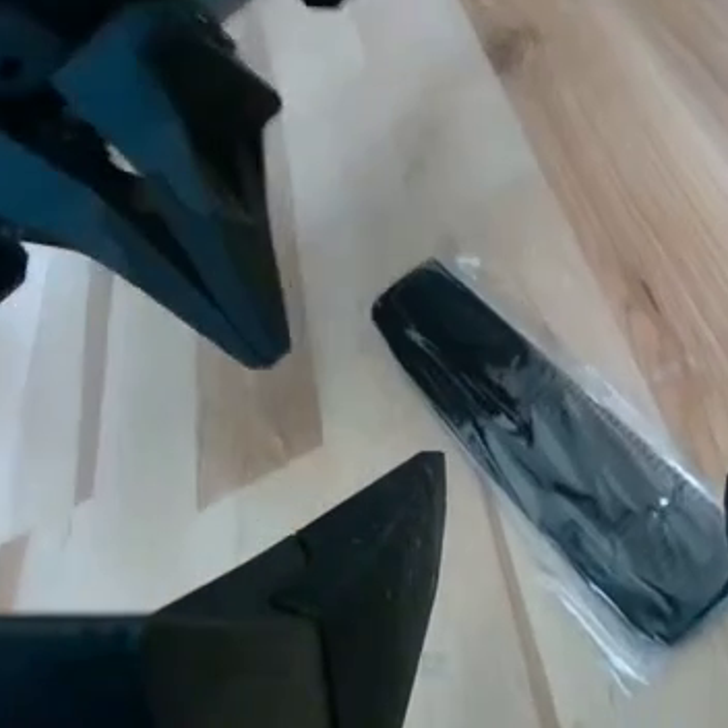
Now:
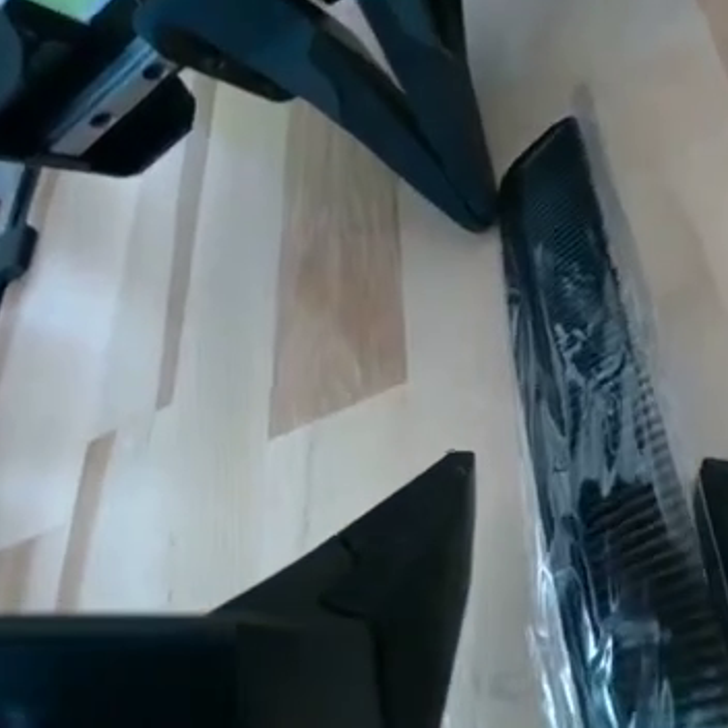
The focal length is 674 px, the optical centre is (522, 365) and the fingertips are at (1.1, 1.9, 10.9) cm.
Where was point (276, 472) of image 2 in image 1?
[207, 537]
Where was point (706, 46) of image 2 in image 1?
[534, 174]
